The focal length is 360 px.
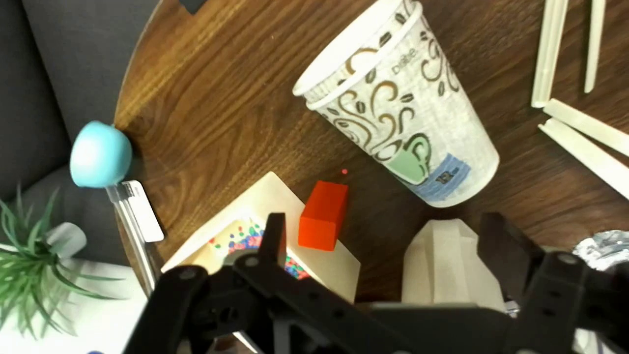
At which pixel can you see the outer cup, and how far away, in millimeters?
(413, 123), 198 millimeters

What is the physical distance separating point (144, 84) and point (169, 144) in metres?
0.059

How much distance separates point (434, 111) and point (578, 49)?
114mm

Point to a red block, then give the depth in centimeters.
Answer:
(322, 216), 27.5 centimeters

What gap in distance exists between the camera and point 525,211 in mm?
289

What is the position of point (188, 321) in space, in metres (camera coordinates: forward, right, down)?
(0.092, -0.033, 0.036)

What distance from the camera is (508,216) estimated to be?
11.61 inches

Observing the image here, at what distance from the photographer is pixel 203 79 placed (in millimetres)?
304

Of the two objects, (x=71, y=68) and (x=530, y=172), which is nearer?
(x=530, y=172)

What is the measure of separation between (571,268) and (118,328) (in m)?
1.325

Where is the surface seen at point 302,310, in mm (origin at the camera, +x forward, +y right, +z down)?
(86, -3, 31)

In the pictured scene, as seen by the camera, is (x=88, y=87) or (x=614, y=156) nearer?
(x=614, y=156)

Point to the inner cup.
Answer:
(339, 59)

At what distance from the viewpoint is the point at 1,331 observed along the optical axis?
3.321ft

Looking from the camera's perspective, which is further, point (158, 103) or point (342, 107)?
point (158, 103)

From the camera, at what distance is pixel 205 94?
31.0 cm

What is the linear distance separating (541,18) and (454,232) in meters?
0.153

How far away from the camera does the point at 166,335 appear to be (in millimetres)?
85

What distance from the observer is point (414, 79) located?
186mm

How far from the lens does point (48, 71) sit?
1.018m
